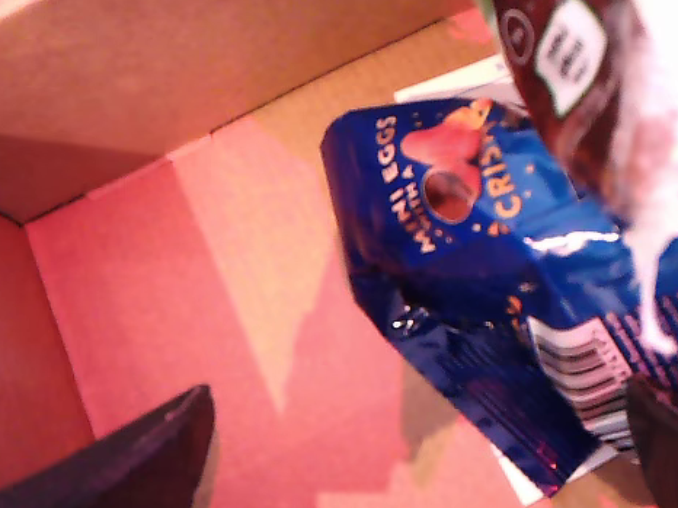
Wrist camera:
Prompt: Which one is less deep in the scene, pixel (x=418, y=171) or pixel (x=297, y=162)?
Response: Pixel (x=418, y=171).

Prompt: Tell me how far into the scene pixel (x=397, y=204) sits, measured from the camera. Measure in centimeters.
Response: 13 cm.

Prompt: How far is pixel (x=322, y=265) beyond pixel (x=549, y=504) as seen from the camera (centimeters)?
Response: 3 cm.

